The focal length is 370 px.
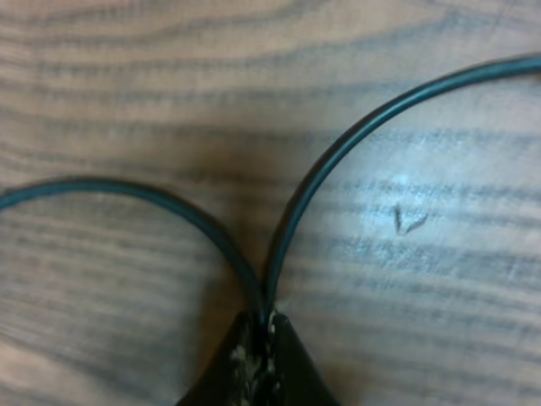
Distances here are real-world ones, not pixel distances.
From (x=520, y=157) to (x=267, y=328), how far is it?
8.0 centimetres

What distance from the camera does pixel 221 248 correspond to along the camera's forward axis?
98 millimetres

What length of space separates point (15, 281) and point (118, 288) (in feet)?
0.100

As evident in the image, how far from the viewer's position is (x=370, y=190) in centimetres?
9.7

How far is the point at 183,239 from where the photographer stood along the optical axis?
0.327ft

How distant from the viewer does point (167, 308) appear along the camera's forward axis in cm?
9.9

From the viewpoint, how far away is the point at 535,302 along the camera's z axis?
93mm

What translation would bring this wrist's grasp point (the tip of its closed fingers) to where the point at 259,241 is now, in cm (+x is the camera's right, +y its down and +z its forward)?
(-0.1, -2.3, 0.3)

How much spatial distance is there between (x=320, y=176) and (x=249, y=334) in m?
0.044

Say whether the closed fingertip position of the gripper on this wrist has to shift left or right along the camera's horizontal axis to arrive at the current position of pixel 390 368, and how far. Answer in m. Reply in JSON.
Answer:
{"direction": "right", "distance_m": 0.033}

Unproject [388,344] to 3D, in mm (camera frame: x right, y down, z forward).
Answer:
(31, 37, 95)

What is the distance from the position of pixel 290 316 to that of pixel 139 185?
0.178ft

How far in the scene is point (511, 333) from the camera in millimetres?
94

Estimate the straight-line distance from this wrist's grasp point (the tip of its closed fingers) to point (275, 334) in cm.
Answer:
1.6

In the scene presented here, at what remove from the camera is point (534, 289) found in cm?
9.4

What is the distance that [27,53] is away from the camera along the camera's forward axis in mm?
105

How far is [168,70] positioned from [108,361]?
0.082m

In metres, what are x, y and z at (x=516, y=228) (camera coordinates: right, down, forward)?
(0.064, 0.007, 0.094)

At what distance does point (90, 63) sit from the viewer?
0.103m

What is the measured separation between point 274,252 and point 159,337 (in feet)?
0.129

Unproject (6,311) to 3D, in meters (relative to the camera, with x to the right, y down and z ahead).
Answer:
(-0.075, 0.031, 0.102)
